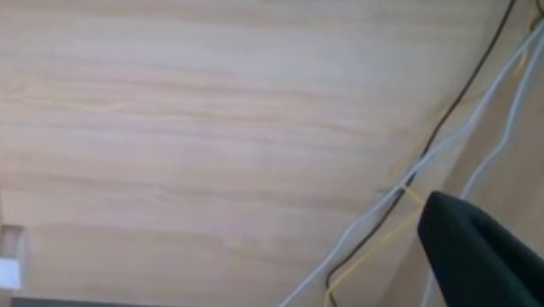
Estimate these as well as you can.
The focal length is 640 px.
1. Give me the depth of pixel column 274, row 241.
124.5 cm.
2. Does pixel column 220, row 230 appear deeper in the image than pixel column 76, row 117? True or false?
True.
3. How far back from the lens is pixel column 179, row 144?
107.4 cm.
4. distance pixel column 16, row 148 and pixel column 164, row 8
33.8 cm.
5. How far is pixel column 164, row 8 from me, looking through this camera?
92.7 cm.
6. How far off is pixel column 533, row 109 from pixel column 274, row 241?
46.6 cm.
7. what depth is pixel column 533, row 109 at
101.7 cm.
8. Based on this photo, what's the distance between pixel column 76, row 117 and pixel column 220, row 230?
34.8 cm.
